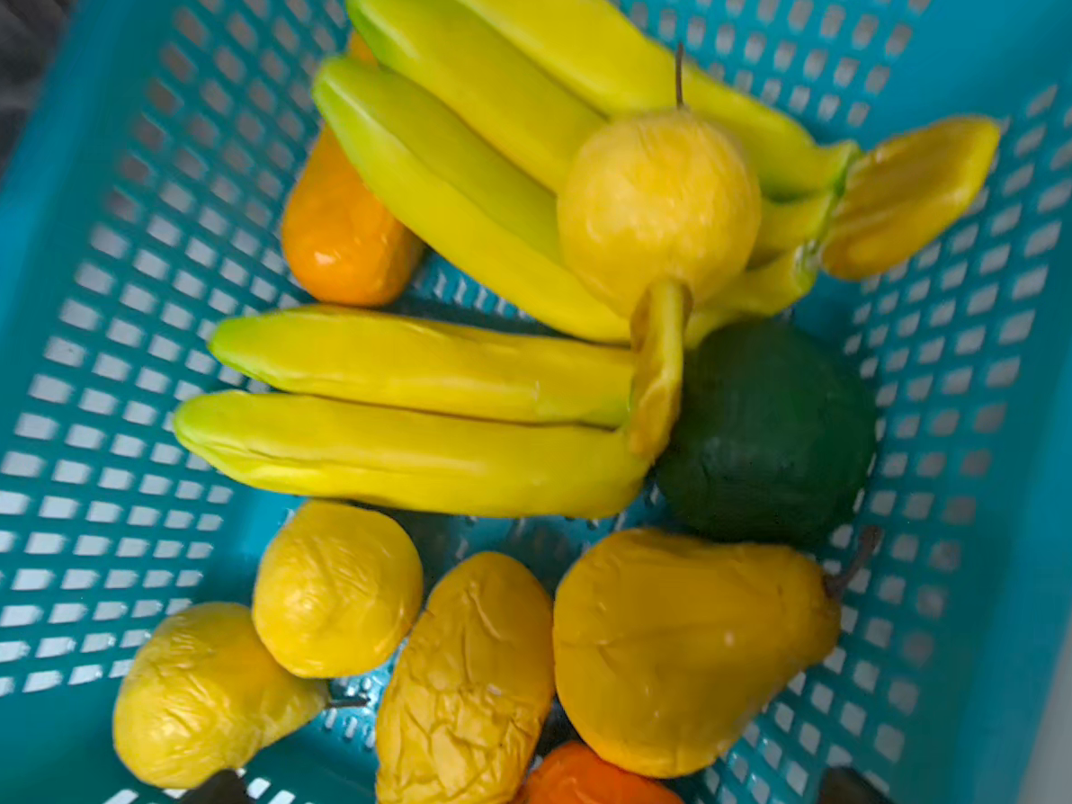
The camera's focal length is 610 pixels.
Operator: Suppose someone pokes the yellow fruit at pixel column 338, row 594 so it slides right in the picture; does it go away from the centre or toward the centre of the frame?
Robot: toward the centre
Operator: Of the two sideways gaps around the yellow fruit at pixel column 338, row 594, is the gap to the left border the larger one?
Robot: no
